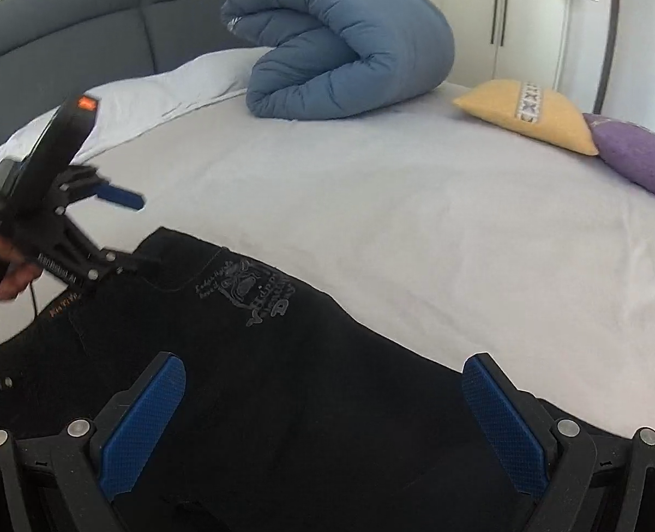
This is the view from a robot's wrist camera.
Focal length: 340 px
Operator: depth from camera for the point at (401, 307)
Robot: 35.2 cm
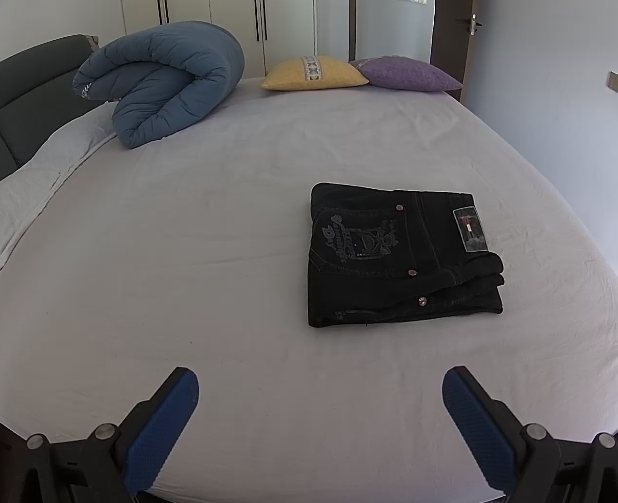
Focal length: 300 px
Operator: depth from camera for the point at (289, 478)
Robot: 21.3 cm
